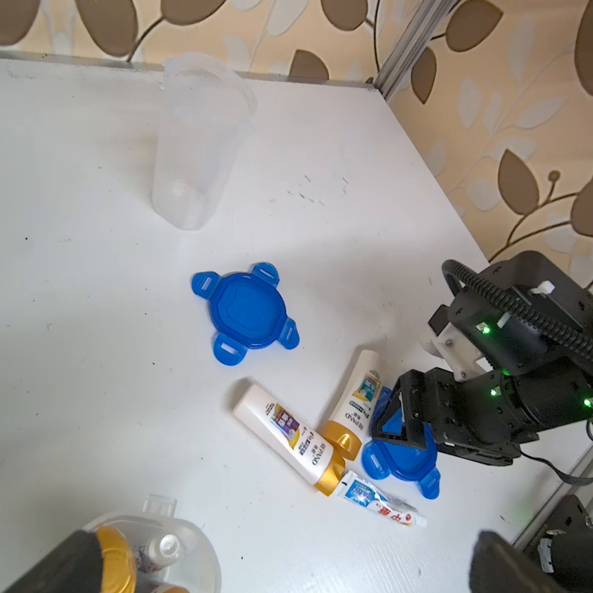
1. How much approach distance remains between the fingertips and the blue lid at column 248, row 313?
[A] 30.8 cm [B] 17.0 cm
A
2. The blue lid at column 248, row 313, left or right of the fingertips, and how much?
[A] 4.0 cm left [B] 4.0 cm right
A
